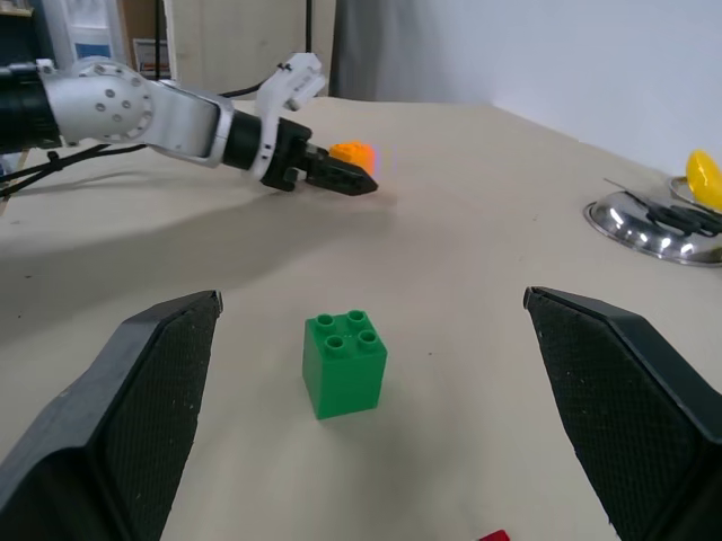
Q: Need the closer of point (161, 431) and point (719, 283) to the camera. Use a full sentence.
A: Between point (161, 431) and point (719, 283), the one closer to the camera is point (161, 431).
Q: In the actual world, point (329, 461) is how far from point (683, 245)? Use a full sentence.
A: The distance separating point (329, 461) and point (683, 245) is roughly 401 mm.
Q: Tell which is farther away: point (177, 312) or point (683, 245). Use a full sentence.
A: Of point (177, 312) and point (683, 245), the one sitting further away is point (683, 245).
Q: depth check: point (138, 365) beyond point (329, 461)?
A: No.
